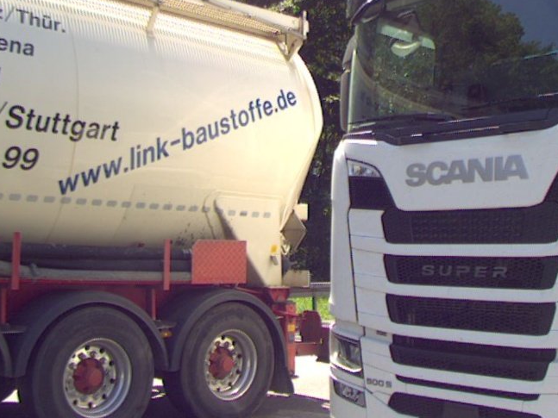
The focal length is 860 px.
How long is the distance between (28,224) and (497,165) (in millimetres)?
3481

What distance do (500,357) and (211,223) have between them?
3188mm

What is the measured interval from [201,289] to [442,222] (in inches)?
117

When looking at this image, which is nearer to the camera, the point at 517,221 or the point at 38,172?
the point at 517,221

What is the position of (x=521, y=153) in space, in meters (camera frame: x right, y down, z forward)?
(1.39, -0.30, 4.99)

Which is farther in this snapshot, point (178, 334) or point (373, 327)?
point (178, 334)

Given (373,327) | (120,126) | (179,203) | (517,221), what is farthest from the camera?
(179,203)

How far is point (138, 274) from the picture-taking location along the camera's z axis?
263 inches

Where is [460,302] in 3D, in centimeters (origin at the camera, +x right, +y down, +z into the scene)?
(113, 56, 535)

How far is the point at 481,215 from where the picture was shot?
5134 millimetres

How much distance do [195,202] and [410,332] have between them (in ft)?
8.02

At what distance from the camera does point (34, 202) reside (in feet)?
20.8

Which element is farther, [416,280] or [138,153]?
[138,153]

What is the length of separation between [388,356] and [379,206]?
3.20 feet

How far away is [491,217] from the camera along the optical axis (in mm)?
5079

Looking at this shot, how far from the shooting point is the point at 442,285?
17.6 feet

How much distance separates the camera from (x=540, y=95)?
16.3 feet

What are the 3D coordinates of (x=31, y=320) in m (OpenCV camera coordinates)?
(-1.91, 0.82, 6.49)

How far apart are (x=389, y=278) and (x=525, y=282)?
106 cm

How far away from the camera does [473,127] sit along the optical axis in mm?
5181

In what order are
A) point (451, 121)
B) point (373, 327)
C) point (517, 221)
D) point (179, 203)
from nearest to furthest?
point (517, 221), point (451, 121), point (373, 327), point (179, 203)

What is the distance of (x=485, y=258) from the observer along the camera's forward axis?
5.35 metres

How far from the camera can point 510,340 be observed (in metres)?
4.95
